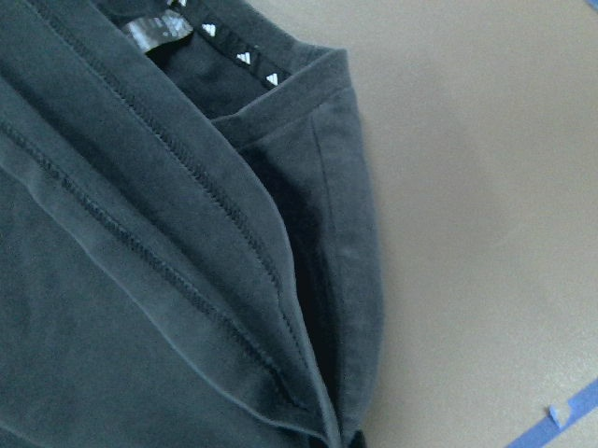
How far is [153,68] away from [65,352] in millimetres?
132

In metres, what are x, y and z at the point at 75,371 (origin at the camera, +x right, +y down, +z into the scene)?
(-0.101, 0.067, 0.193)

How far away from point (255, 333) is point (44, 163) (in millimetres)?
113

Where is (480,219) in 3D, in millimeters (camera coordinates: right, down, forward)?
(81, -1, 194)

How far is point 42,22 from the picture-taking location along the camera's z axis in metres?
0.186

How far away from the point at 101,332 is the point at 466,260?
0.546 feet

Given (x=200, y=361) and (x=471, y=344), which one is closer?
(x=200, y=361)

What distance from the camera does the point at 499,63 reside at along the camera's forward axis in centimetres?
19.3

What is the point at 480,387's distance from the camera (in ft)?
0.639

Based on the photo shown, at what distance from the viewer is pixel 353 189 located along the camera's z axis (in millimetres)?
186

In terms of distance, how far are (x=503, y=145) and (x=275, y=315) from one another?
125mm

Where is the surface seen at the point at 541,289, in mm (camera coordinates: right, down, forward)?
(108, 30, 193)

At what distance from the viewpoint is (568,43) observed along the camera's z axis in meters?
0.191

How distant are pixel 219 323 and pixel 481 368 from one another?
11.9cm

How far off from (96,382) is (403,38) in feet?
0.675

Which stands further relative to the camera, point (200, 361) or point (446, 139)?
point (446, 139)

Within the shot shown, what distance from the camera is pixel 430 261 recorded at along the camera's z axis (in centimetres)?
19.5

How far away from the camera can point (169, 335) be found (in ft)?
0.583

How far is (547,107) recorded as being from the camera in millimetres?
192

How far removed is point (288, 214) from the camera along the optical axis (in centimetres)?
19.1

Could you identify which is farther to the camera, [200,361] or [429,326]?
[429,326]
